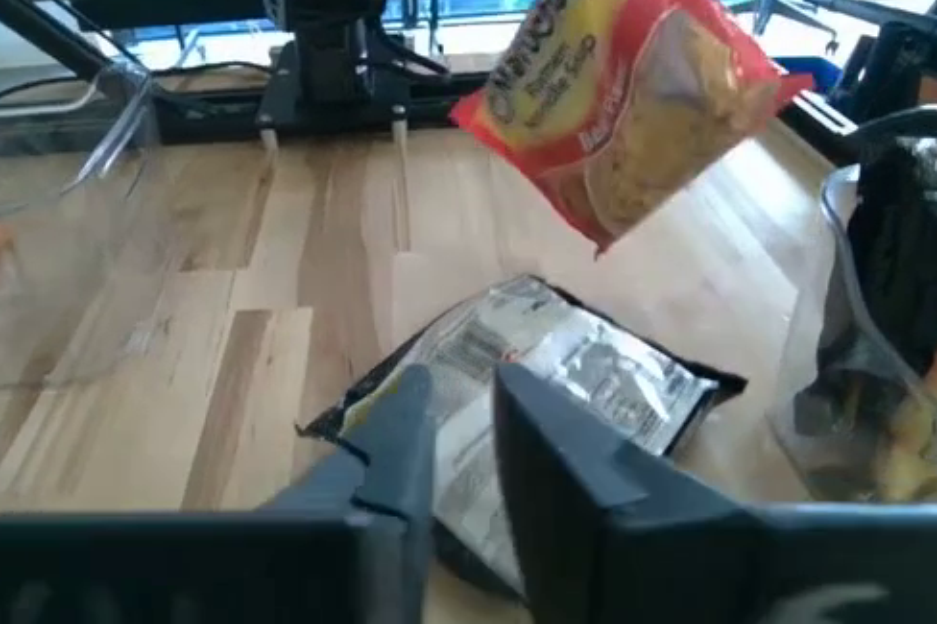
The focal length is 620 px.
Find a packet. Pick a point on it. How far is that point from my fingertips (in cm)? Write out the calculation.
Where the fingertips would meet: pixel (470, 384), depth: about 10.9 cm
Packet: pixel (634, 85), depth: about 25.1 cm
Forward = object depth - fingertip depth = 25.1 - 10.9 = 14.2 cm
Right of the fingertips: about 8.0 cm
Down from the fingertips: about -9.6 cm
Distance = sqrt(forward^2 + right^2 + down^2) = sqrt(14.2^2 + 8.0^2 + (-9.6)^2) = 18.9 cm
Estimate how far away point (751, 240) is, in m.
0.375
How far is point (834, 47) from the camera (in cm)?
234.3
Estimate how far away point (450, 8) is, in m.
3.432
